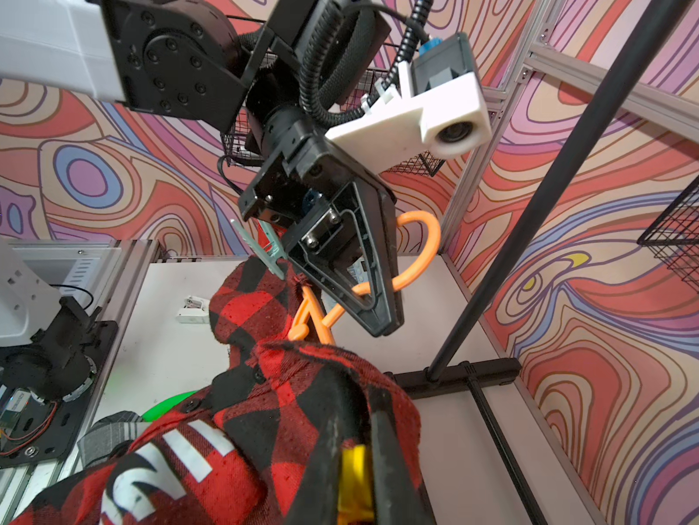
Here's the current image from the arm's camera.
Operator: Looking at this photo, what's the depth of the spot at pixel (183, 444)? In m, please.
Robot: Roughly 0.192 m from the viewpoint.
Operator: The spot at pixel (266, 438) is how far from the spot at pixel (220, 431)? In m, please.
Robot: Somewhere around 0.045 m.
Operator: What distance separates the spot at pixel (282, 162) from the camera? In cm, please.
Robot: Roughly 17.0 cm.
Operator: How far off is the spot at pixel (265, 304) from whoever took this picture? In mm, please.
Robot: About 249 mm.
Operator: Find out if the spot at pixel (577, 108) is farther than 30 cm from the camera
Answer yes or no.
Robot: yes
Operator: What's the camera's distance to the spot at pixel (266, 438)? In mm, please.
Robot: Looks like 177 mm.
